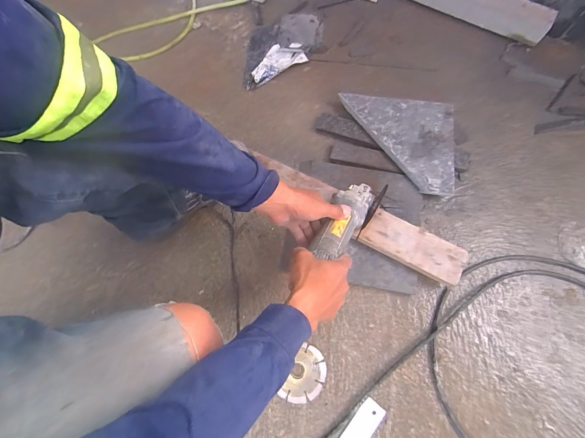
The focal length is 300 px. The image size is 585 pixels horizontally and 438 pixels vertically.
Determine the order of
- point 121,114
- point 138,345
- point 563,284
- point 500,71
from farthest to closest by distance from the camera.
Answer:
point 500,71 → point 563,284 → point 138,345 → point 121,114

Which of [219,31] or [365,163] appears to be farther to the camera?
[219,31]

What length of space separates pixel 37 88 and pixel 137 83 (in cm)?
9.2

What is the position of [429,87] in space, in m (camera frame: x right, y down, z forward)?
(0.350, -0.335, 0.763)

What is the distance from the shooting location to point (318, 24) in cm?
83.6

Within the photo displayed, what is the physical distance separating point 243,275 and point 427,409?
1.418ft

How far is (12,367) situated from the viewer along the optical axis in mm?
317

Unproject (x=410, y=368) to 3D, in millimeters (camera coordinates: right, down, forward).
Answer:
(227, 287, 575)

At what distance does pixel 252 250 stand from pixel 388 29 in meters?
0.700

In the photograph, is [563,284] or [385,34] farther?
[385,34]

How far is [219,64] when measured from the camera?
0.806 metres

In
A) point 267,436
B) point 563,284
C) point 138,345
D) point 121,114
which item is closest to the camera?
point 121,114

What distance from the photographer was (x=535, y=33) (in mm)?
774

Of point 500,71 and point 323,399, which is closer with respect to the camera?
point 323,399

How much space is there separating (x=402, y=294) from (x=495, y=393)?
237mm

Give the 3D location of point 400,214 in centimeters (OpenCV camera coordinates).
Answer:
(23.5, -1.1, 65.3)

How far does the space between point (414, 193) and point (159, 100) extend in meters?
0.544

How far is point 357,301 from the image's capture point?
0.616 metres

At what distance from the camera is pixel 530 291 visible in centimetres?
61.4

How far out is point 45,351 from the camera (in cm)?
32.7

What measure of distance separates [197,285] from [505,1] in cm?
102.0

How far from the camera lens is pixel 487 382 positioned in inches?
22.34

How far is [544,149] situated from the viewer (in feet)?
2.311
